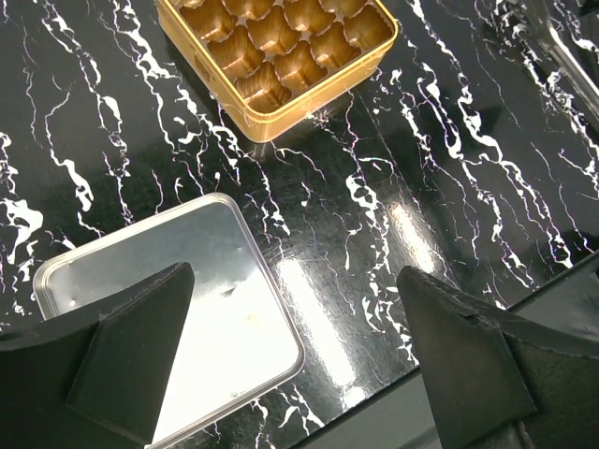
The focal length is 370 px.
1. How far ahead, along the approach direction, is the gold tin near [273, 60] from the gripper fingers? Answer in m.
0.254
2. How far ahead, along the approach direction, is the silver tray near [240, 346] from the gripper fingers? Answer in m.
0.051
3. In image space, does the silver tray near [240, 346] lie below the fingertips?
Yes
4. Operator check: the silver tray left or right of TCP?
left
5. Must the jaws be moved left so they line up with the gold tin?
Yes
